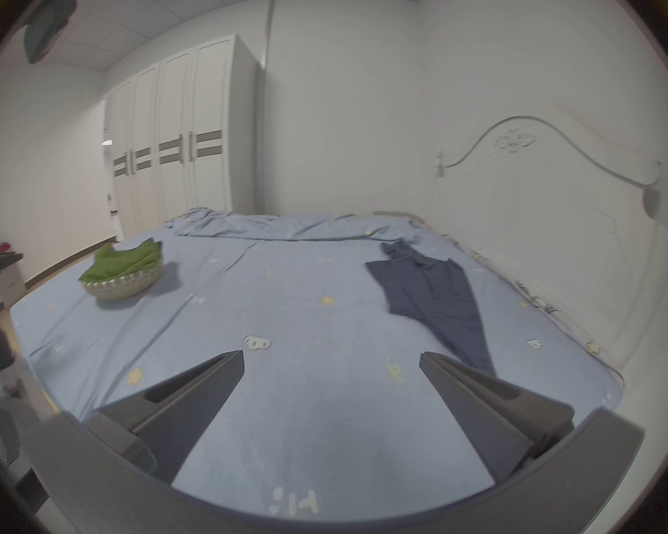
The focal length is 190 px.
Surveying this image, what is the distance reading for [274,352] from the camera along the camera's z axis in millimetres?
310

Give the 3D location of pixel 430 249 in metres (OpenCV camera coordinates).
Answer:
(0.461, -0.081, 0.872)

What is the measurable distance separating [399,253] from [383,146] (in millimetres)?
1397

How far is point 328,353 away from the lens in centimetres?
31.9

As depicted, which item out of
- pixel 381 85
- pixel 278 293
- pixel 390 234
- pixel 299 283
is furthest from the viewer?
pixel 381 85

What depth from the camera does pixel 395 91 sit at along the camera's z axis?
4.474 ft

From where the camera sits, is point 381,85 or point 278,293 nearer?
point 278,293

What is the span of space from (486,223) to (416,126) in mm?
1347

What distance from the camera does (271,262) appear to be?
2.120ft

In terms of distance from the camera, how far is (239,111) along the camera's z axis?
3.950ft

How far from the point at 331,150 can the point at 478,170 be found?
4.211ft

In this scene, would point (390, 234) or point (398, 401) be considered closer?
point (398, 401)

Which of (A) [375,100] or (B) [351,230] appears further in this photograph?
(A) [375,100]

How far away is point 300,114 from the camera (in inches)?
58.36

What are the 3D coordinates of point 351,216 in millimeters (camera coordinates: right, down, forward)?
(104, -289, 1093)

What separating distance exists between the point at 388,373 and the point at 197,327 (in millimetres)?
373

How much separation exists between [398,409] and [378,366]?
7.8 cm

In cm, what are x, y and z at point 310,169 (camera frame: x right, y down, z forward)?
(-22.4, -92.4, 170.0)

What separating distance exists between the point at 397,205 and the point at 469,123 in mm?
1065

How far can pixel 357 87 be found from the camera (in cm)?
136.7

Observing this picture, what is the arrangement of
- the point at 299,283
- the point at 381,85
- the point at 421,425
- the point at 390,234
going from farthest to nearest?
the point at 381,85 > the point at 390,234 > the point at 299,283 > the point at 421,425

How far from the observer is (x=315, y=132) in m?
1.553

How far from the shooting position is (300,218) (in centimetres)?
104.8
